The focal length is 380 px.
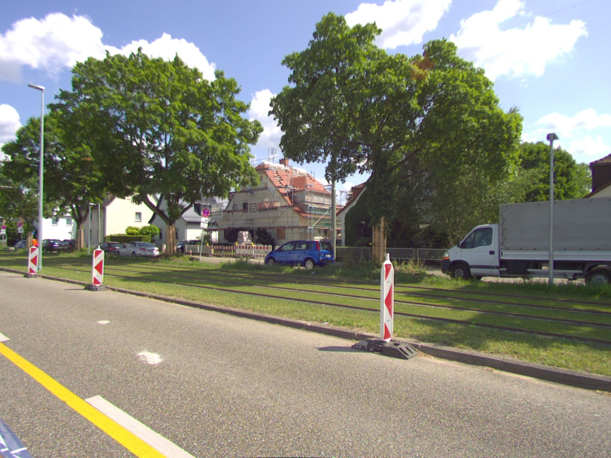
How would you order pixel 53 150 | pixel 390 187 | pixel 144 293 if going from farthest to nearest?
pixel 53 150 → pixel 390 187 → pixel 144 293

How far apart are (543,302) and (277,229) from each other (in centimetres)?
2962

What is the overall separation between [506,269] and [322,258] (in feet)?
26.7

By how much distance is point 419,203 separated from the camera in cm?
2431

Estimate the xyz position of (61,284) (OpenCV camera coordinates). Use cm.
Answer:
(-837, 186, 1272)

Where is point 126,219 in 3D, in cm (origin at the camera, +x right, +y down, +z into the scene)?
(-2947, -153, 6158)

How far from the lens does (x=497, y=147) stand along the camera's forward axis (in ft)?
45.2

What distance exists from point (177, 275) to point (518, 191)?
1844 centimetres

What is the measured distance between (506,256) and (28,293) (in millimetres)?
14879

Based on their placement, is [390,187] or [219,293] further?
[390,187]

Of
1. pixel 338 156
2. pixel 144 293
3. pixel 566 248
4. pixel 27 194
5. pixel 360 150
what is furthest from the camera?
pixel 27 194

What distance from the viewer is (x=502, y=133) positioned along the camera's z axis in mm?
13513

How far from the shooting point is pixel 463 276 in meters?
14.3

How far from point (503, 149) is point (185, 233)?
4225 cm

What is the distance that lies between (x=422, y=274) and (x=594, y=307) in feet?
21.0

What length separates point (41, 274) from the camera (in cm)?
1571

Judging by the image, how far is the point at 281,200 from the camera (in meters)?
38.8

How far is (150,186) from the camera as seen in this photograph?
78.7 feet

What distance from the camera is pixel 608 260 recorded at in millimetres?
11709

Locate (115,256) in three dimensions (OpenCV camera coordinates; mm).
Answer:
(-16362, 2318, 32202)

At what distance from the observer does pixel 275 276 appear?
53.1 feet

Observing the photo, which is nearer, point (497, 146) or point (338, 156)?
point (497, 146)

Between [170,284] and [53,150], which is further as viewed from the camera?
[53,150]
